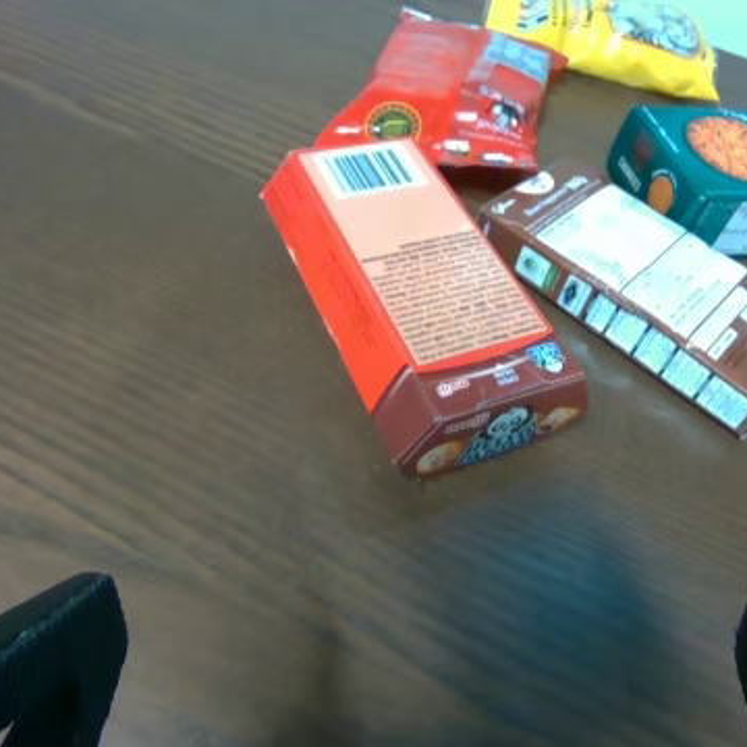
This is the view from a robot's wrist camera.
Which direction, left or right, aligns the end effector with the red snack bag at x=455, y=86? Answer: Right, judging by the image.
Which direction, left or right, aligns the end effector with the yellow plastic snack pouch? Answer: Right, judging by the image.
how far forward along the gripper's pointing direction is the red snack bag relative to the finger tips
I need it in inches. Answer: 12.5 inches along the approach axis.
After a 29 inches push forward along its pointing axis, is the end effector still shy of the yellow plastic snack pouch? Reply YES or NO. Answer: NO
